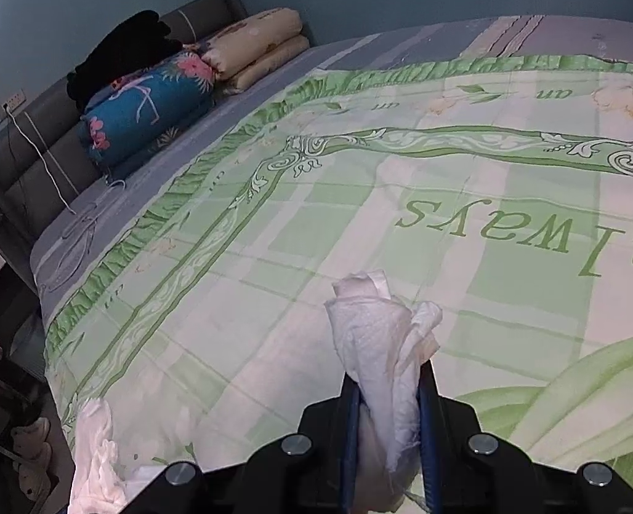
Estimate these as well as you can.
- camera range to the smaller crumpled white tissue seen at [378, 343]: 10.5 cm
- camera range to pixel [277, 403]: 36.2 cm
- camera range to pixel [378, 126]: 70.3 cm
- camera range to pixel [163, 498]: 6.0 cm
- camera range to pixel [398, 157]: 57.8 cm
- camera range to pixel [585, 337]: 25.7 cm
- camera proximity pixel [399, 409] vs pixel [498, 115]: Pixel [399, 409]
- pixel [277, 403] → the smaller crumpled white tissue seen at [378, 343] length: 29.1 cm
